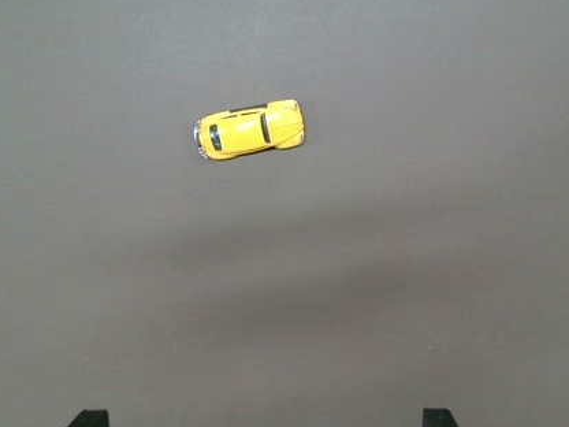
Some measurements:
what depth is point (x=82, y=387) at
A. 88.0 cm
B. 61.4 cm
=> B
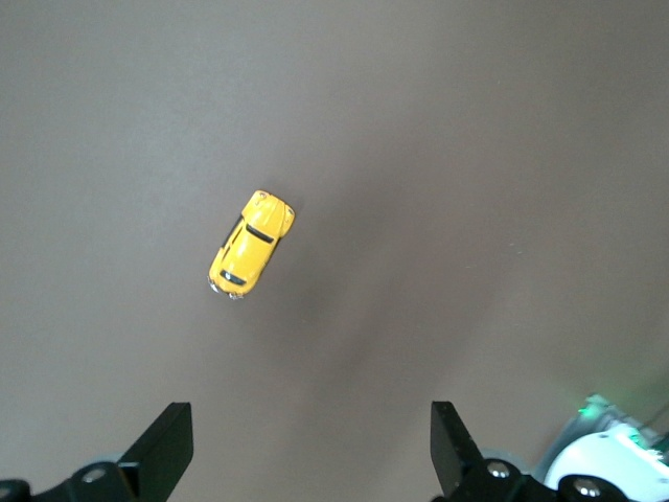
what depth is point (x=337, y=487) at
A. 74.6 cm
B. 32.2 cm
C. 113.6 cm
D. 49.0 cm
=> D
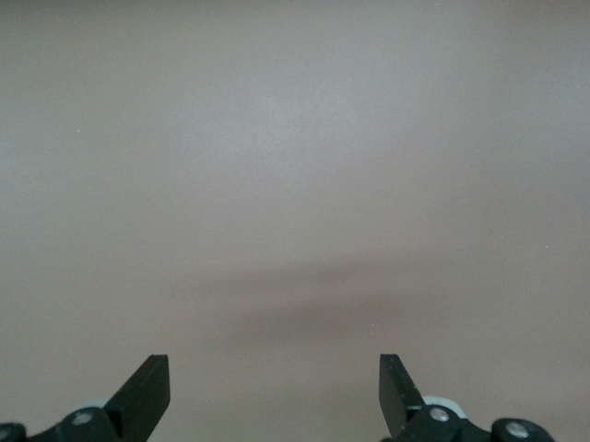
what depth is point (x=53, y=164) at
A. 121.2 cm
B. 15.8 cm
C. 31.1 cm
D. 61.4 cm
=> D
